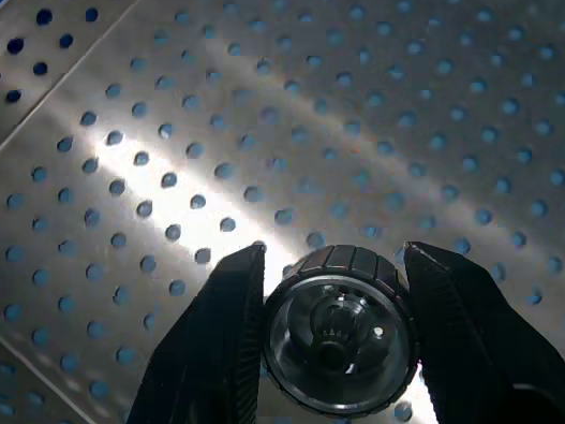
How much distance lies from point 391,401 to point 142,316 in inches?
4.39

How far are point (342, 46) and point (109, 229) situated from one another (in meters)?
0.131

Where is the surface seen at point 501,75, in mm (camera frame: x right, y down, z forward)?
(101, -63, 193)

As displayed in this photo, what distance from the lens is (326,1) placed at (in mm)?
200

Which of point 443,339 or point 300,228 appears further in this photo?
point 300,228

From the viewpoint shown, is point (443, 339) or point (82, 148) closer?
point (443, 339)

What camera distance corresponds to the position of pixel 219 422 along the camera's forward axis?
0.198 ft

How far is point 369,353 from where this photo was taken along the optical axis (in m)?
0.087

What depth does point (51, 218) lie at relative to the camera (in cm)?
17.6

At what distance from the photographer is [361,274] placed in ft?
0.273

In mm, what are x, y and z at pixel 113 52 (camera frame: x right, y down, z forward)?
(-77, -73, 191)

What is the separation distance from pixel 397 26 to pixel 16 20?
0.538 feet

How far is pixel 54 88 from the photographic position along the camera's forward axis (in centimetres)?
18.6

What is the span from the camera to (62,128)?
183 mm

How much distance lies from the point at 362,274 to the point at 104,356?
12.5cm

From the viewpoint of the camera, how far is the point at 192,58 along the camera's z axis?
0.629ft

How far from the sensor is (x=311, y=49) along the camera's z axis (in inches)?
7.63

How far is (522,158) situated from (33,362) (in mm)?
218

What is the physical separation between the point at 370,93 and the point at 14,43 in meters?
0.151

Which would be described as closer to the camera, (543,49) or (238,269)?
(238,269)

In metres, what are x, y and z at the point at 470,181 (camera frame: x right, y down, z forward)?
(0.080, -0.013, 0.180)
